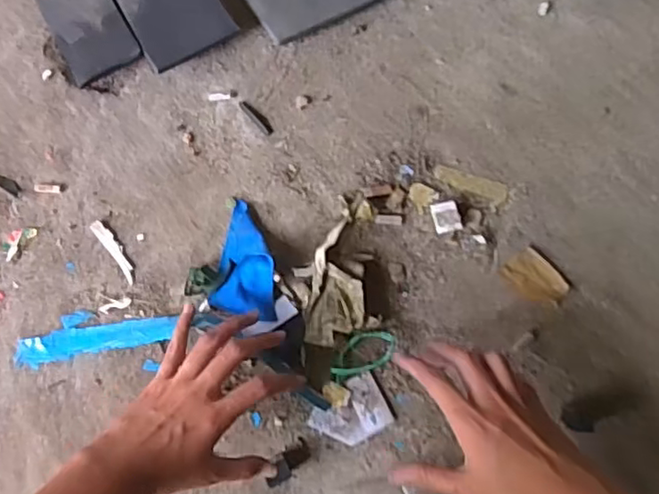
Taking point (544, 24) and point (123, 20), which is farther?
point (544, 24)

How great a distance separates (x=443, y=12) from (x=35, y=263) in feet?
1.40

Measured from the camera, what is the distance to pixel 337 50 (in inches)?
21.81

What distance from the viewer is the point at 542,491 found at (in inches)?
15.19

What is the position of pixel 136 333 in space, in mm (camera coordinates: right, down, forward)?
(-159, 70, 483)

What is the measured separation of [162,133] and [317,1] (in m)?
0.18

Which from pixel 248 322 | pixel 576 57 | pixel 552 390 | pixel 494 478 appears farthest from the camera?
pixel 576 57

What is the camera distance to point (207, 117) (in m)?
0.53

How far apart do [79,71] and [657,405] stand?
0.55 metres

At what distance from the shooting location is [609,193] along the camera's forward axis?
57.0 cm

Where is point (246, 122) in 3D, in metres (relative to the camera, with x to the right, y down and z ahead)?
(-0.076, -0.110, 0.530)

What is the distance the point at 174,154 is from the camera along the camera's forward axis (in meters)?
0.52

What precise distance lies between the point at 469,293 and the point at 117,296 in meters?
0.29

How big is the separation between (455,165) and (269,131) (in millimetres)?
162

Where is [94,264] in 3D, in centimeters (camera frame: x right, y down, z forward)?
(-19.8, 1.5, 48.7)

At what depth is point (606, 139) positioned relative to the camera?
581 millimetres

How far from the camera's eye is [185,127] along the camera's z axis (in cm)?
52.3

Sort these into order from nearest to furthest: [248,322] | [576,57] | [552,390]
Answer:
[248,322], [552,390], [576,57]

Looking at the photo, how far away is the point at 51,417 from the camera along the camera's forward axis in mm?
465

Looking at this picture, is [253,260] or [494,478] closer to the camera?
[494,478]

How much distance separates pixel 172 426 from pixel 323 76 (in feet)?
1.06

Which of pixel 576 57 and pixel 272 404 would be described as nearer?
pixel 272 404

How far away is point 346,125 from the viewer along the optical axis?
542 millimetres
